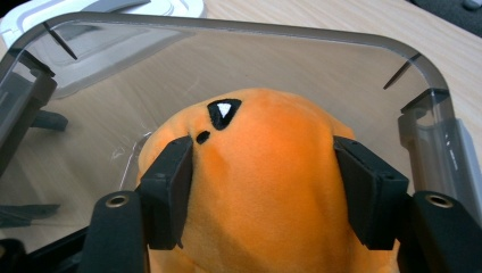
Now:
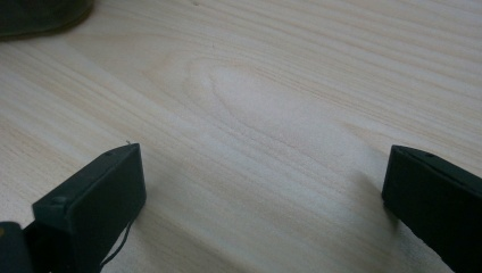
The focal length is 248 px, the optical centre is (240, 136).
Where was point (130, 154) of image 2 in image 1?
on the gripper
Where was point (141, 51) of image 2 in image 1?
out of view
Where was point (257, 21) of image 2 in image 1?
out of view
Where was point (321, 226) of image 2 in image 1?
out of view
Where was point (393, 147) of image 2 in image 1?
on the gripper
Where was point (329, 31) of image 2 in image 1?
out of view
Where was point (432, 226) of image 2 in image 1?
on the gripper
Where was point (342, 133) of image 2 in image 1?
out of view
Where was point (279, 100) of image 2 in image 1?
out of view
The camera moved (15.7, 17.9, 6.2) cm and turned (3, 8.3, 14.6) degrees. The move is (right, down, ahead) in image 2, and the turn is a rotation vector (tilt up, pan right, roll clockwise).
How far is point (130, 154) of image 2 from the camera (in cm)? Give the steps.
In image 1: it moves with the camera, so can't triangulate
Depth by eye ~ 7.4 cm
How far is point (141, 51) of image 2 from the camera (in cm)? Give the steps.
In image 1: out of view, so can't triangulate
Depth by eye ~ 13.4 cm
